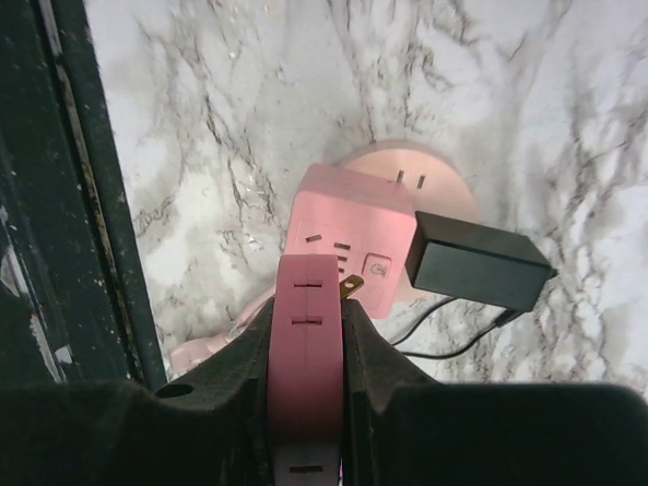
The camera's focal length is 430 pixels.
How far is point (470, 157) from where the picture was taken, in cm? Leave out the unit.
27.2
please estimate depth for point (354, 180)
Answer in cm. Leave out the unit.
22.7
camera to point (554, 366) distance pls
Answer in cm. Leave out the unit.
32.5
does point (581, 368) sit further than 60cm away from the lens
nope
